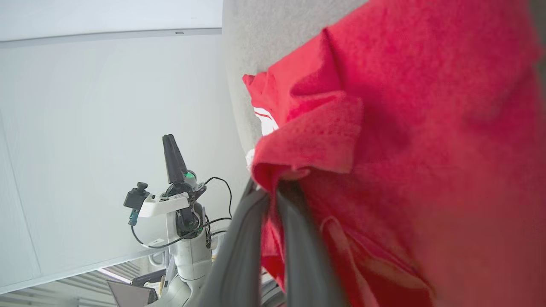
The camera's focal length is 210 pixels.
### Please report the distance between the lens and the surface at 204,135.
32 inches

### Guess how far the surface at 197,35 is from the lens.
32 inches

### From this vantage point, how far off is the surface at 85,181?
27 inches

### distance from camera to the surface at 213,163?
32 inches

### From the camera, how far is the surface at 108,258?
28 inches

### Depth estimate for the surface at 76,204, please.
27 inches

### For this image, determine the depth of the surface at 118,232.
28 inches

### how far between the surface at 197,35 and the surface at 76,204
30 inches

